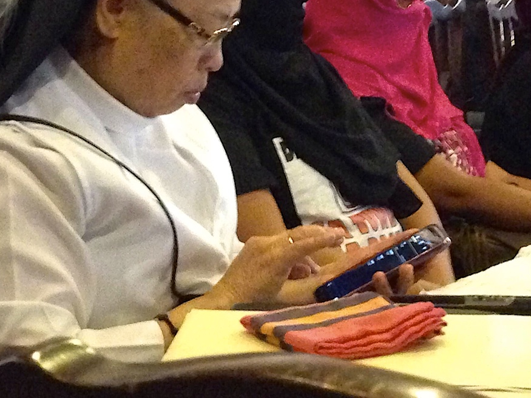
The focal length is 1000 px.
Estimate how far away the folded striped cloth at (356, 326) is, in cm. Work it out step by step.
Endpoints: (266, 341), (445, 311)
Actual size: about 19.3 cm
Size in the image = sqrt((445 - 266)^2 + (341 - 311)^2) = 181 px
Distance = focal length * actual size / size in the image = 1000 * 19.3 / 181 = 106.6 cm
